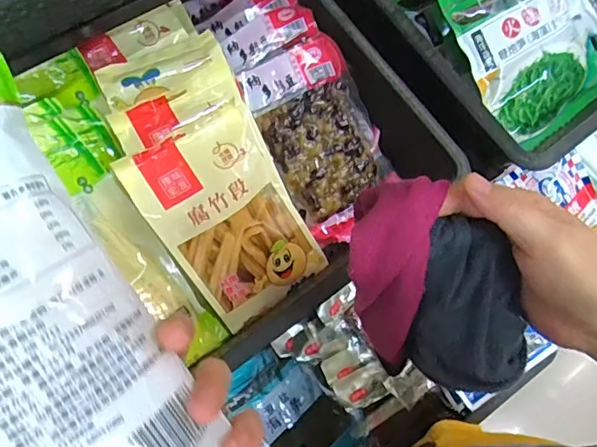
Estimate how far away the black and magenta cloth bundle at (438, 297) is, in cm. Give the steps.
Endpoints: (446, 180), (446, 387)
Actual size ≈ 12.7 cm
Apparent size = 387 - 180 = 207 px
Focal length ≈ 510 px
Distance from the camera = focal length * actual size / apparent size = 510 * 12.7 / 207 = 31.3 cm
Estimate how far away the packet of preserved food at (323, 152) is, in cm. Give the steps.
Endpoints: (263, 63), (348, 241)
Actual size ≈ 21.8 cm
Apparent size = sqrt((348 - 263)^2 + (241 - 63)^2) = 197 px
Distance from the camera = focal length * actual size / apparent size = 510 * 21.8 / 197 = 56.4 cm
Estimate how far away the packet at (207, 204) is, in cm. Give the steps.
Endpoints: (173, 137), (279, 301)
Actual size ≈ 18.1 cm
Apparent size = sqrt((279 - 173)^2 + (301 - 137)^2) = 195 px
Distance from the camera = focal length * actual size / apparent size = 510 * 18.1 / 195 = 47.3 cm
